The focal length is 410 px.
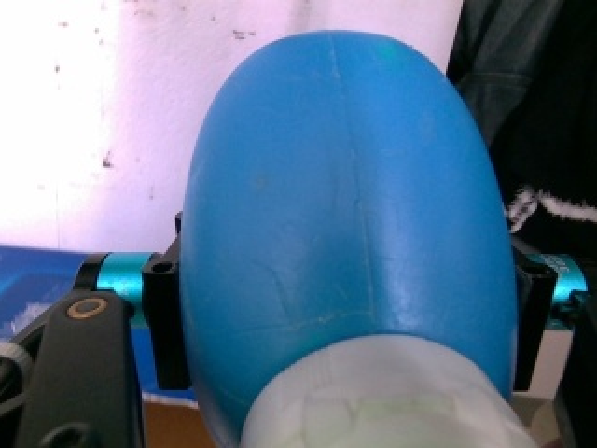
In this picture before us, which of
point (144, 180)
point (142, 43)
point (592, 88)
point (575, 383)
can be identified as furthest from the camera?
point (592, 88)

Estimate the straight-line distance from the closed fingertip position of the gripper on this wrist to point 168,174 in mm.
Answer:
251

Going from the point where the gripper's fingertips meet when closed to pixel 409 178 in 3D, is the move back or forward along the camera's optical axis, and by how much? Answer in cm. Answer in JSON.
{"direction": "back", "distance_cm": 4.4}

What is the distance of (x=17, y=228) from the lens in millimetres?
337

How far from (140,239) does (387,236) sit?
12.61 inches

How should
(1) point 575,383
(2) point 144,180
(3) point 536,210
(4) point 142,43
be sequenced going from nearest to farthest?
(1) point 575,383 < (4) point 142,43 < (2) point 144,180 < (3) point 536,210

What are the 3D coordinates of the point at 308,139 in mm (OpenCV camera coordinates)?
(2, -15, 72)

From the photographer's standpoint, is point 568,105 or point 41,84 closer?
point 41,84

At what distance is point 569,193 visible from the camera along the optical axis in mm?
414

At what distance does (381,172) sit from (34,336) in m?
0.069

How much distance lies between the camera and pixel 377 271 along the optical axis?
0.214 feet

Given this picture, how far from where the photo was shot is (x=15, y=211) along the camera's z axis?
0.332m

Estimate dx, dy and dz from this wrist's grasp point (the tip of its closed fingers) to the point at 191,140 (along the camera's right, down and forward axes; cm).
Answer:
(-9.5, -7.4, 21.0)

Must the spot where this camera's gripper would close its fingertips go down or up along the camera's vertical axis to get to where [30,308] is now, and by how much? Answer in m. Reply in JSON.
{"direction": "down", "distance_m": 0.047}

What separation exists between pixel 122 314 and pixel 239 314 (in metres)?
0.023

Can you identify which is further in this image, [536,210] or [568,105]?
[536,210]

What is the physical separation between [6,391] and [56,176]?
30.6 centimetres

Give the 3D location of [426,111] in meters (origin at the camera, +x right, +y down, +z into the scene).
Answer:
(0.024, -0.021, 0.076)

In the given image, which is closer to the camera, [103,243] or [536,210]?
[103,243]

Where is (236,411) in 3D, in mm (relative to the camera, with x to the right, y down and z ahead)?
(-10, 31, 67)

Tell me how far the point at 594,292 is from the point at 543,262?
1.1cm

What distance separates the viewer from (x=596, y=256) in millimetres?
434

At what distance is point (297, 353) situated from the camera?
0.063 m

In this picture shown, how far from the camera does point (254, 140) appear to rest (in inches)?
2.92

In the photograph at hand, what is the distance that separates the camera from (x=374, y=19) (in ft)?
0.999

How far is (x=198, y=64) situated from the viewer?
0.305 metres
